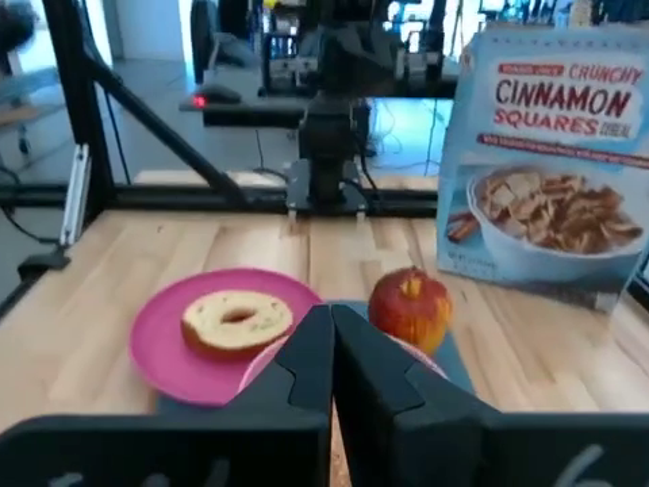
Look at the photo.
Is the bagel at pixel (231, 321) less than 70 centimeters out from the lens?
yes
Tell me how far into the scene the apple at pixel (413, 305) sits, measured from the camera. (Unit: centimetres) Just the number.
38.4
Which is the more distant of the surface at (636, 368) and the surface at (506, 280)?
surface at (506, 280)
If I'm looking through this camera, how far away is the surface at (146, 355) in centimetres? Just the number.
39.6
